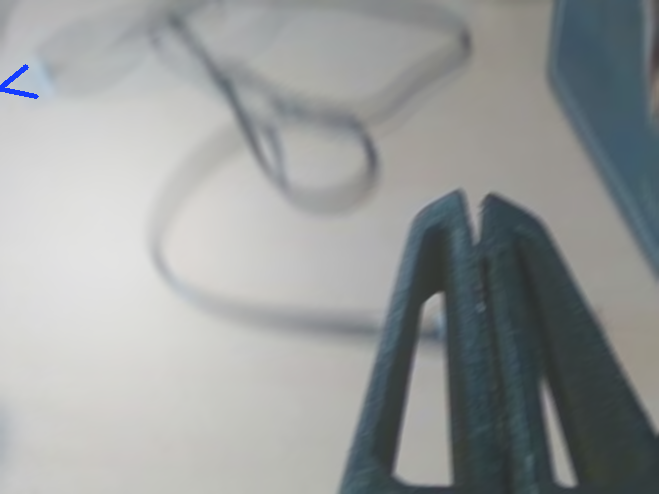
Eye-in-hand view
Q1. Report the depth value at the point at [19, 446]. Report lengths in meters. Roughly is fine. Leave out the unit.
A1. 0.30

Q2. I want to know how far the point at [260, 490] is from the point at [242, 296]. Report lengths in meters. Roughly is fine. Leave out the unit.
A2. 0.09

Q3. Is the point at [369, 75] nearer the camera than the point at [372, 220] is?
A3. No.

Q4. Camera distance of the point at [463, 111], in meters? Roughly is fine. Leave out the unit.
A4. 0.43

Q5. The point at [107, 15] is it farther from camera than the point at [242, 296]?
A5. Yes.

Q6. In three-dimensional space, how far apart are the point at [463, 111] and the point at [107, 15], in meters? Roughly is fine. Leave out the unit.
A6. 0.23

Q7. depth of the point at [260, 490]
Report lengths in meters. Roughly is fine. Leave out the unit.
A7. 0.28

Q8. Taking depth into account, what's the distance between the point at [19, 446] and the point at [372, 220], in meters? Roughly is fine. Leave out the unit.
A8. 0.16

